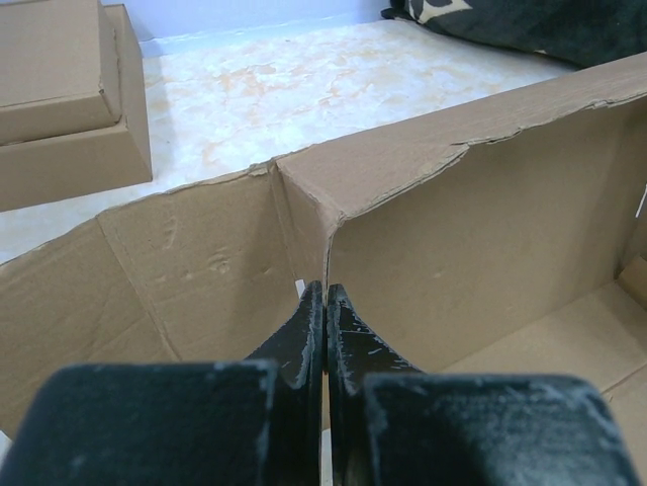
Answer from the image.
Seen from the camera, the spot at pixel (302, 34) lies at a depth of 22.2 in.
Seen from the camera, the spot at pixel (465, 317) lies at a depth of 10.0 in.
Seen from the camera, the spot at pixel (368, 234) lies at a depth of 7.5 in.
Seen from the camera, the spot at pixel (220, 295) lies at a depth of 7.1 in.
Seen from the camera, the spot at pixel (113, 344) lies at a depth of 6.5 in.
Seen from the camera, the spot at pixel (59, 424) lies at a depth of 1.2 in.
